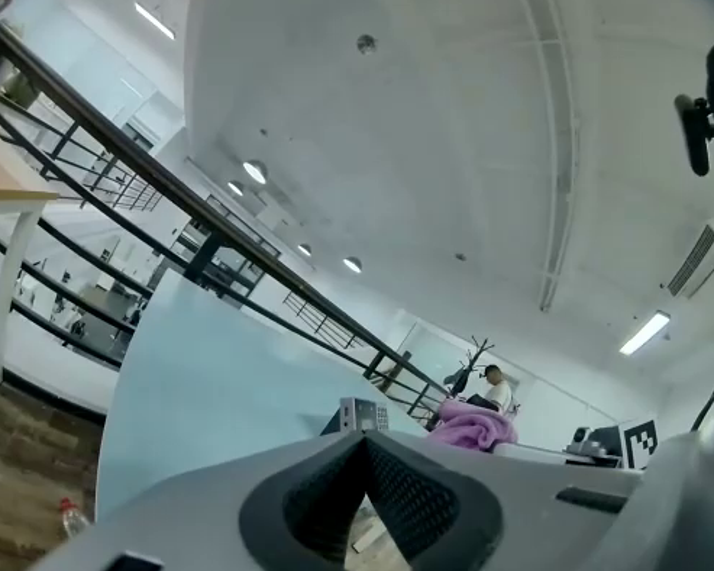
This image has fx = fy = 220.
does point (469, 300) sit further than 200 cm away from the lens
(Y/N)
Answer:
Y
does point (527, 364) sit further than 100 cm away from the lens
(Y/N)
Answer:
Y
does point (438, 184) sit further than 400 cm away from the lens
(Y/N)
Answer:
N
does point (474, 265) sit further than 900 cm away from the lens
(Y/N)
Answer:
N
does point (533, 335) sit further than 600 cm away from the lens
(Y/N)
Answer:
N
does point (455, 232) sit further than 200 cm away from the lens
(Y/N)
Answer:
Y
